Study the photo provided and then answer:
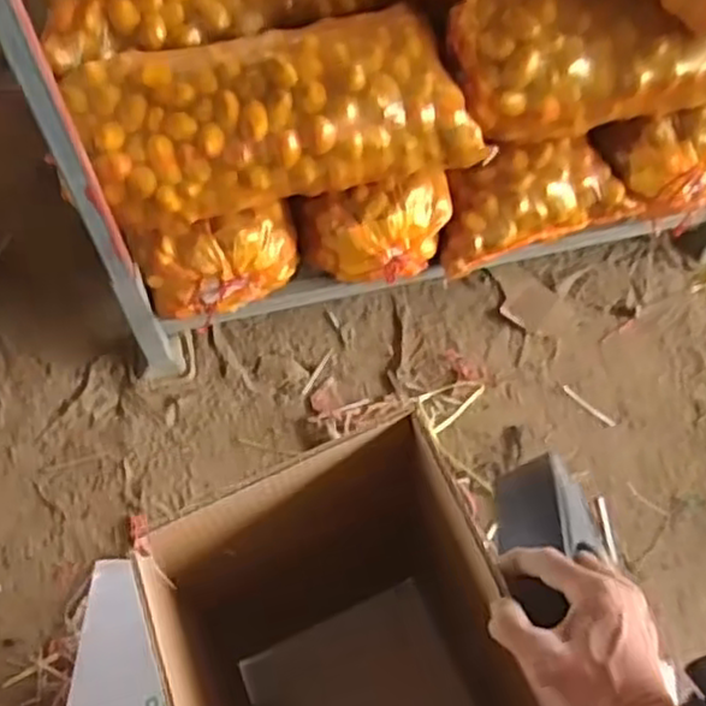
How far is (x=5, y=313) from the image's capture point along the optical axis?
5.490ft

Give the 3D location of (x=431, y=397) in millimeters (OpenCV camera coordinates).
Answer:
(146, 83, 1492)

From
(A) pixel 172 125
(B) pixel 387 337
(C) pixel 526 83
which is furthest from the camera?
(B) pixel 387 337

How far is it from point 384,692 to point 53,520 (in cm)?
77.4

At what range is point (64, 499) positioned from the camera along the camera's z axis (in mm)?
1426

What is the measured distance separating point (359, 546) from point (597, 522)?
589mm

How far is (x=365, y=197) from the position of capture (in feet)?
4.577

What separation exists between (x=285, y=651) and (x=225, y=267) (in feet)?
2.232

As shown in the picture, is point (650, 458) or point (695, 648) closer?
point (695, 648)

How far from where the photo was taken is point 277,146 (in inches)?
49.03

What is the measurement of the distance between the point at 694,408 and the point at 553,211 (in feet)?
1.463

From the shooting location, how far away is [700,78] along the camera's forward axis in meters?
1.406

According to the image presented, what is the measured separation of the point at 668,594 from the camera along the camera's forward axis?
130.6 centimetres

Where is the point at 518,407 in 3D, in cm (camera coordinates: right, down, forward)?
(31.1, 10.1, 149.9)

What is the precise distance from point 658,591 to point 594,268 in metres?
0.678

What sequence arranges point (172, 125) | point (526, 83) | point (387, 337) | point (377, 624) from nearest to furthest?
1. point (377, 624)
2. point (172, 125)
3. point (526, 83)
4. point (387, 337)

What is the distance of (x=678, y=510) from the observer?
4.495 feet

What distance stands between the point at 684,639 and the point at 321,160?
948 millimetres

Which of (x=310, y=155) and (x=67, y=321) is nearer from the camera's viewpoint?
(x=310, y=155)

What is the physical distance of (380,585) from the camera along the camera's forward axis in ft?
3.094

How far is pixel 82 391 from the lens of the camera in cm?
153.0

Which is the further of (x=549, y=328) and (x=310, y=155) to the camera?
(x=549, y=328)

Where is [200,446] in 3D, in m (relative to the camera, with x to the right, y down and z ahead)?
(-0.283, 0.174, 1.472)
